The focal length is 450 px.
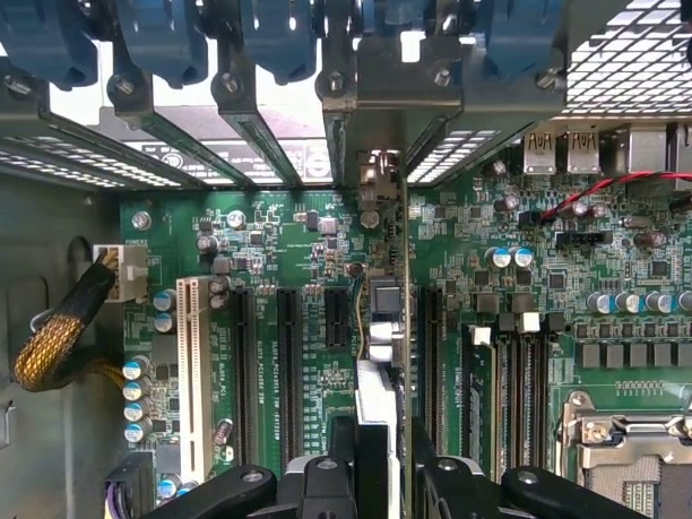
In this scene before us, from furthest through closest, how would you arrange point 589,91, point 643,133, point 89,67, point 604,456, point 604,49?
point 604,456 > point 643,133 > point 589,91 > point 604,49 > point 89,67

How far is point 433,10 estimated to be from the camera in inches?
3.18

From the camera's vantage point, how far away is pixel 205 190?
0.196m

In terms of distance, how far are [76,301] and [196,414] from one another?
76 mm

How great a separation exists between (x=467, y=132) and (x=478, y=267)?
0.103m

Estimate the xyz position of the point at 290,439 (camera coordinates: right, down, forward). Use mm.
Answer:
(-25, 80, 197)

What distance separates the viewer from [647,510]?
199 millimetres

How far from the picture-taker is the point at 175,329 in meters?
0.194

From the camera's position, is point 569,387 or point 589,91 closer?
point 589,91

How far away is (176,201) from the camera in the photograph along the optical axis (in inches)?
7.70

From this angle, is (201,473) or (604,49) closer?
(604,49)

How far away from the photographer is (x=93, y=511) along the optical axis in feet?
0.594

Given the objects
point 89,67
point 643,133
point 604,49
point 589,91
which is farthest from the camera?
point 643,133

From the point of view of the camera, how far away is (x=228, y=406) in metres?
0.197

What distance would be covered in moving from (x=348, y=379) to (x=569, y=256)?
11.3 centimetres

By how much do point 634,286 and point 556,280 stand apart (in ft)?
0.116

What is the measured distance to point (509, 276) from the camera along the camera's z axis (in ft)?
0.649

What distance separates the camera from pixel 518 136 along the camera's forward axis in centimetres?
11.0

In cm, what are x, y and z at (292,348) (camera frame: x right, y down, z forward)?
(-2.4, 3.9, 19.6)

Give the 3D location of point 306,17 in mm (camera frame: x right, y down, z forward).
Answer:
(-7, -40, 74)

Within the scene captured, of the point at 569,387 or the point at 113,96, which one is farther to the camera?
the point at 569,387

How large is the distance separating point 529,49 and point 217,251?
0.153 m

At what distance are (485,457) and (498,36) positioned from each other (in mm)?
178
